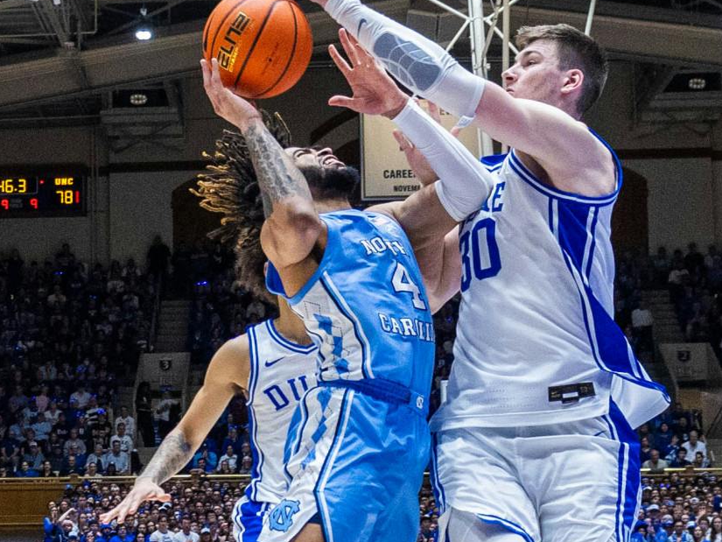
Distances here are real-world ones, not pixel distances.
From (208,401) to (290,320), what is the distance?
0.88m

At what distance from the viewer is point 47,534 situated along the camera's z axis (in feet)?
85.1

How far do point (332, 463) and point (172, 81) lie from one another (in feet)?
103

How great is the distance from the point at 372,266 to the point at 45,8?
23.8 meters

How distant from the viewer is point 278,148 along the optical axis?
366cm

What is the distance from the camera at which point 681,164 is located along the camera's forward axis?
118ft

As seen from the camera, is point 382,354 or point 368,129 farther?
point 368,129

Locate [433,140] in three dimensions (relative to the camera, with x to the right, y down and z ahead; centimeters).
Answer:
(17, -30, 345)

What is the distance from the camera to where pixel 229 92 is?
3.73 m

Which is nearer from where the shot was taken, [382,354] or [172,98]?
[382,354]

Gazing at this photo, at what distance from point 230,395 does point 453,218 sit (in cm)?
178

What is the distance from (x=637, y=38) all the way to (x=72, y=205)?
45.4 ft

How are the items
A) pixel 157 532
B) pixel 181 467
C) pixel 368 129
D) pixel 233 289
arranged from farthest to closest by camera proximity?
pixel 233 289 → pixel 157 532 → pixel 368 129 → pixel 181 467

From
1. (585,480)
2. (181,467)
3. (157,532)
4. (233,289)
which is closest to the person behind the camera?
(585,480)

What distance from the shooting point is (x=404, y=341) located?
3.69 metres

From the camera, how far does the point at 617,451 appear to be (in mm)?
3465

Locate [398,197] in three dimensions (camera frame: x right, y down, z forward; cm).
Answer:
(41, -79, 1636)

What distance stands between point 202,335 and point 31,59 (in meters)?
6.99

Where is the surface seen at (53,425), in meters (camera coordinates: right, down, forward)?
(-6.33, 3.17, 30.38)

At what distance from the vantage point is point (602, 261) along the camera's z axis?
360cm

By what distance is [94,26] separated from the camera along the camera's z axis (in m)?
29.6

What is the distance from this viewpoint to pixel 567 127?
3442mm

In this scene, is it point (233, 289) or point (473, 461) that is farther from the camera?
point (233, 289)
